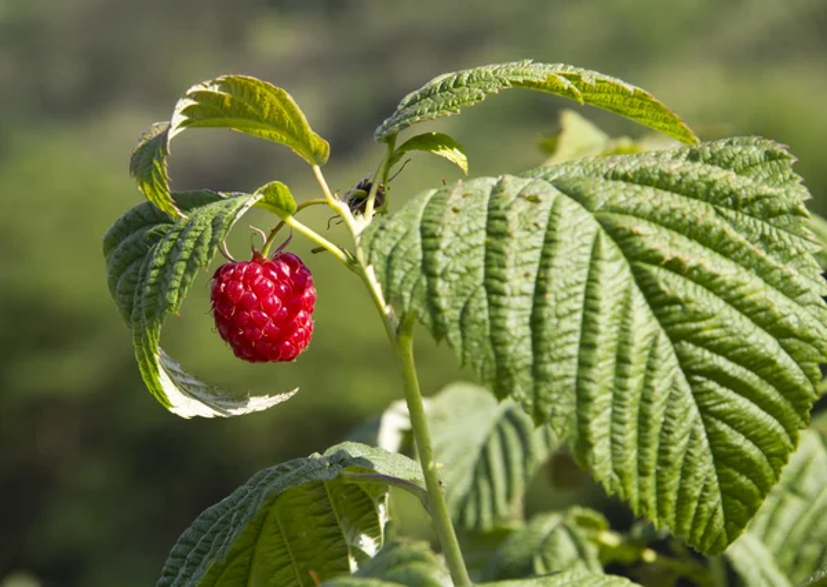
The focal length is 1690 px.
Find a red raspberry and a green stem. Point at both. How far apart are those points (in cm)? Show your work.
Red raspberry: at (265, 307), depth ≈ 32.6 cm
Green stem: at (389, 481), depth ≈ 30.6 cm
Gap in the image plane ≈ 4.0 cm
Depth gap = 32.6 − 30.6 = 2.0 cm
Distance = √(gap in the image plane² + depth gap²) = √(4.0² + 2.0²) = 4.5 cm
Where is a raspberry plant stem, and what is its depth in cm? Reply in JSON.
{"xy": [379, 179], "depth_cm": 29.5}
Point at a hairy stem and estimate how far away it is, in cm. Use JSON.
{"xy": [404, 360], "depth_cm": 28.0}
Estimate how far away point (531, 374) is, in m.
0.26
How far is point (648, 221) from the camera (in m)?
0.27
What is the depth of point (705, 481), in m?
0.26
